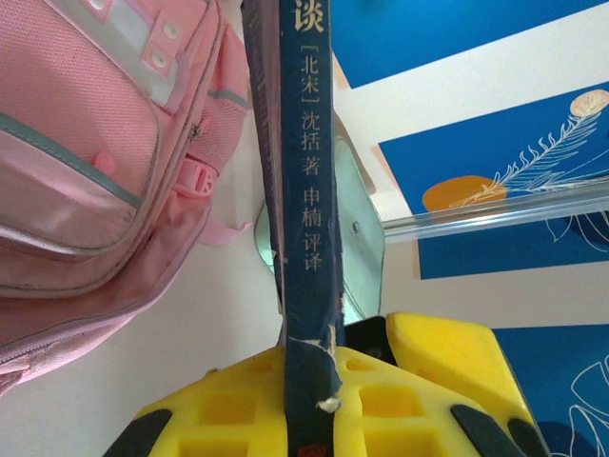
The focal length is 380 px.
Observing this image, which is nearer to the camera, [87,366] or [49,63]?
[49,63]

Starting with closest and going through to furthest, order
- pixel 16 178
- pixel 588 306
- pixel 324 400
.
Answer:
pixel 324 400
pixel 16 178
pixel 588 306

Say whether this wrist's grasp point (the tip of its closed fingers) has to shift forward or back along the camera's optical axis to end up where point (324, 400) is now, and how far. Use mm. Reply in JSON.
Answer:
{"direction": "back", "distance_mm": 32}

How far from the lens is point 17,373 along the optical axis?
17.9cm

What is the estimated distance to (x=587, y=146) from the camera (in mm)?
614

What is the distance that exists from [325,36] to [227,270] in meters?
0.383

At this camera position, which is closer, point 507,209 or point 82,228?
point 82,228

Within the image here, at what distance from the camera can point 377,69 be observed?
1.702 ft

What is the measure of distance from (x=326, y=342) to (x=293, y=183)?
2.7cm

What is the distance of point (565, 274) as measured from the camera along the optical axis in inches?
26.90

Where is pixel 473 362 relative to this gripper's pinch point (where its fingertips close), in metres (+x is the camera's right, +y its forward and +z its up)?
(0.044, 0.008, -0.002)

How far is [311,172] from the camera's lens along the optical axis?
0.062 meters

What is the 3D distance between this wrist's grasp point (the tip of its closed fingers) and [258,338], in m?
0.381

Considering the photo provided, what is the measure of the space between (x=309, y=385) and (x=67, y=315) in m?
0.202

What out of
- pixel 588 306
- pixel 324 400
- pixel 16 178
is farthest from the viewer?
pixel 588 306

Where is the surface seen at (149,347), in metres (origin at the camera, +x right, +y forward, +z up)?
(-0.131, 0.314, -0.103)

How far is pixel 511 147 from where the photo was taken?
0.630 metres

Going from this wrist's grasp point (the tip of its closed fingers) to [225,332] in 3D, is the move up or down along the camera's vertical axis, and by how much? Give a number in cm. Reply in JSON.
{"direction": "down", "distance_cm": 8.0}

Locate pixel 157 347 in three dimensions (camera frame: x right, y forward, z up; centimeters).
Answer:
(-12.8, 32.1, -10.5)

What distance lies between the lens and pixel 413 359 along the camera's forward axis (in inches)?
3.85

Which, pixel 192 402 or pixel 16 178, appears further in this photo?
pixel 16 178

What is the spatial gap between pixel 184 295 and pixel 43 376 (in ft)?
0.441

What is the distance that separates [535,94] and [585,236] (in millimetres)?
328

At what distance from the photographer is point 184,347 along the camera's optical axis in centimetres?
34.8

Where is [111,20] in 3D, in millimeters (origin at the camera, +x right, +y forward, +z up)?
(-131, 251, 140)

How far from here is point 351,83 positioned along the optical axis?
0.542 m

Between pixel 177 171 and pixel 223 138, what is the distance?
0.075m
